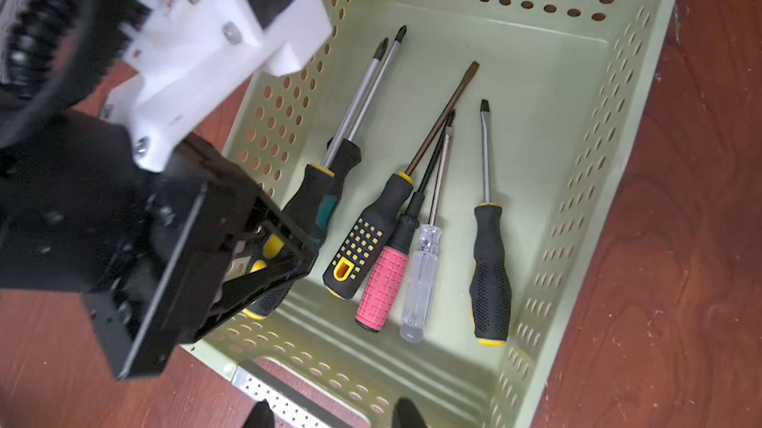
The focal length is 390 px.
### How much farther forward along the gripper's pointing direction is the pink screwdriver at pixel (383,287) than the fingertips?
15.3 cm

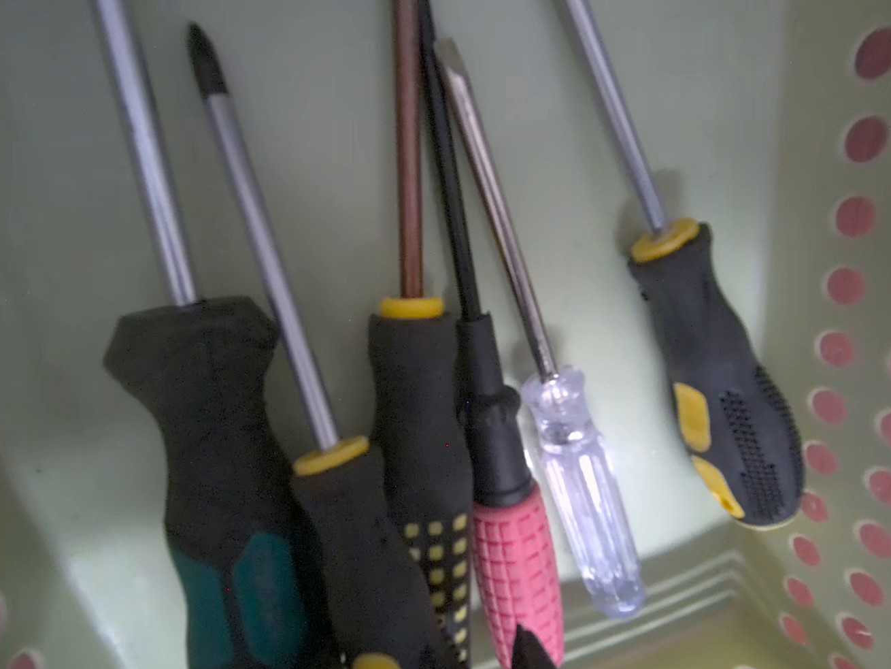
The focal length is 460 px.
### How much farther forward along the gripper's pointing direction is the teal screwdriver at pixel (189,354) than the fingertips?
1.1 cm

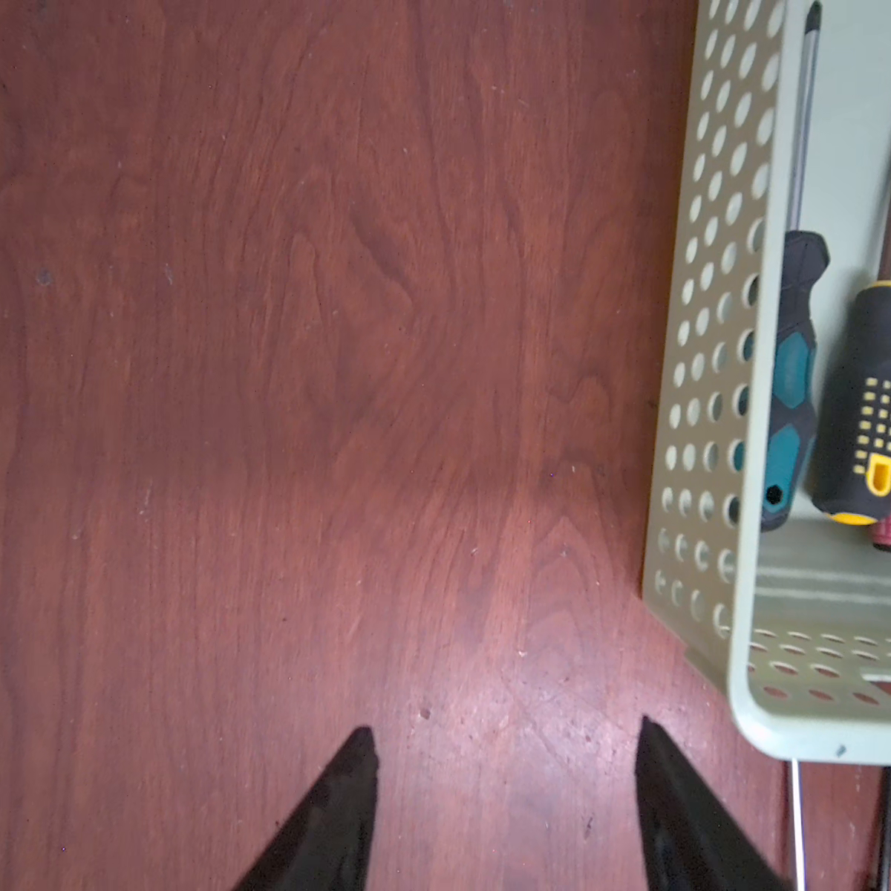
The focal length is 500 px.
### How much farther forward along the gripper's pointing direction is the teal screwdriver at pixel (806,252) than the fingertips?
14.0 cm

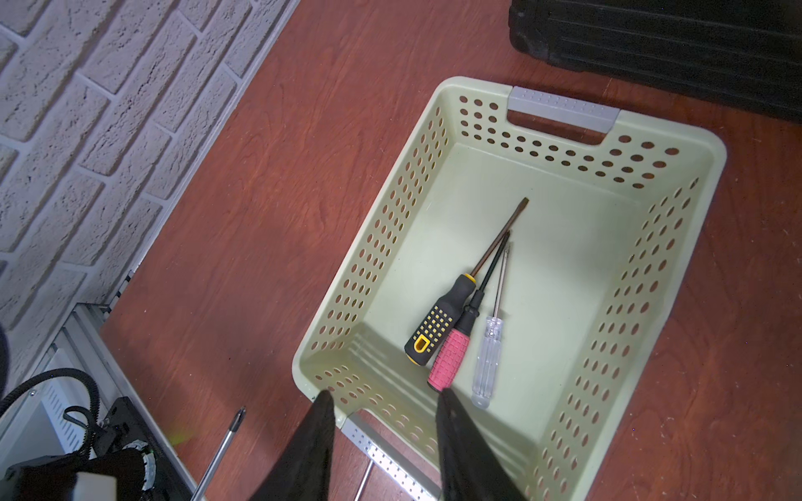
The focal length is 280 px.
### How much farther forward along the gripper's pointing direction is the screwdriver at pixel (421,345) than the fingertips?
14.1 cm

